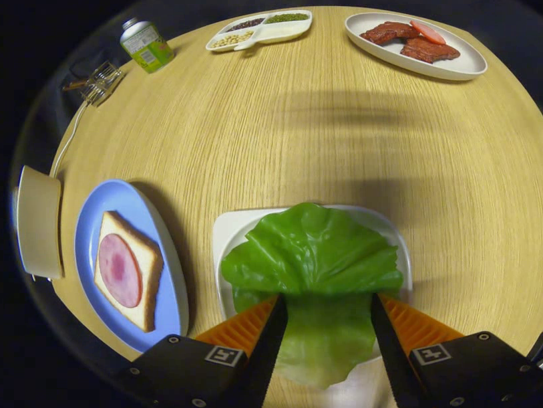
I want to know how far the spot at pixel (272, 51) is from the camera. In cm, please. 22.1 cm or so.
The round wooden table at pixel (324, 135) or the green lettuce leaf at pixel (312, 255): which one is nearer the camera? It looks like the green lettuce leaf is nearer.
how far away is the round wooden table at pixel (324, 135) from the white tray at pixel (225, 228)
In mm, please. The distance is about 119 mm.
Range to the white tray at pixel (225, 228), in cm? Estimated at 17.2 cm.
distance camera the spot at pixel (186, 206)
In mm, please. Its depth is about 198 mm.
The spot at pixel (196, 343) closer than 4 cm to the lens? nope
